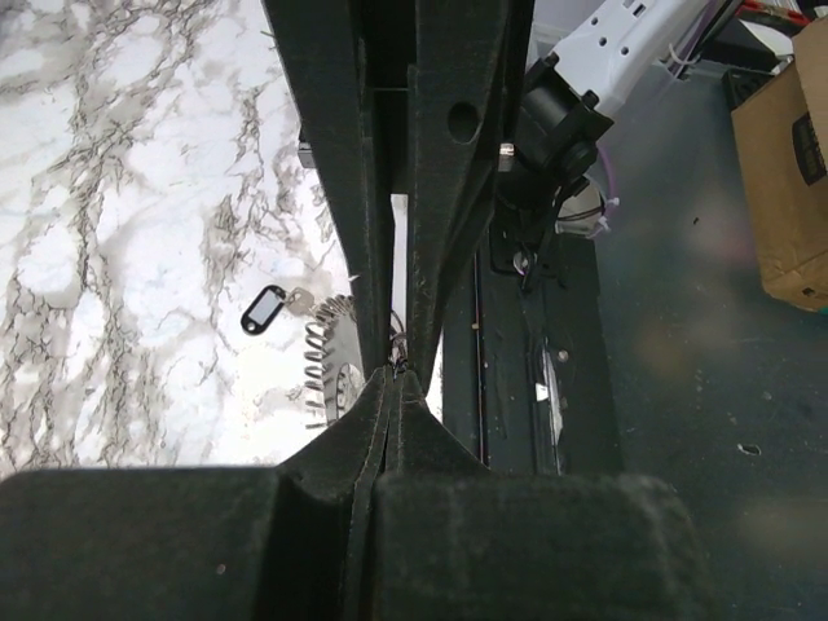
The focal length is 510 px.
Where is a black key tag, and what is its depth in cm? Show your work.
Pixel: (268, 303)
Edge pixels: (245, 332), (281, 288)
Span in pixels = √((281 − 245)² + (332 − 288)²) = 57 px
Actual span ≈ 4.9 cm
Distance from the camera = focal length × actual span ÷ span in pixels = 510 × 4.9 ÷ 57 = 43.8 cm
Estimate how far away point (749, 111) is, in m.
0.622
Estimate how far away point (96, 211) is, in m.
0.440
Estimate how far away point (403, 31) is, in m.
0.121
